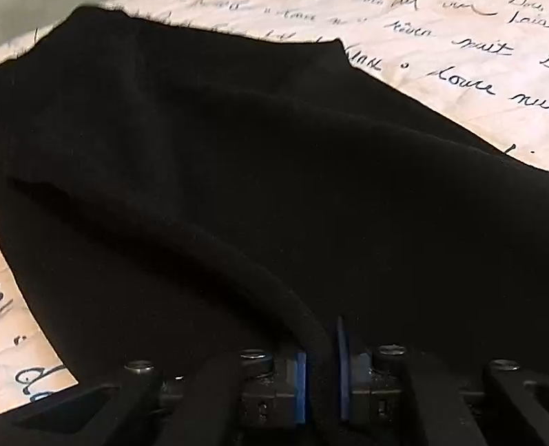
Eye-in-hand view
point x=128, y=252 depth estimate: 174 millimetres
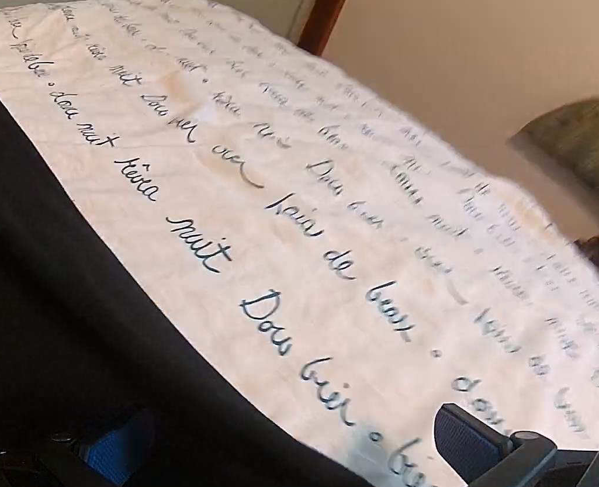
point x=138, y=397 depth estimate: 135 millimetres
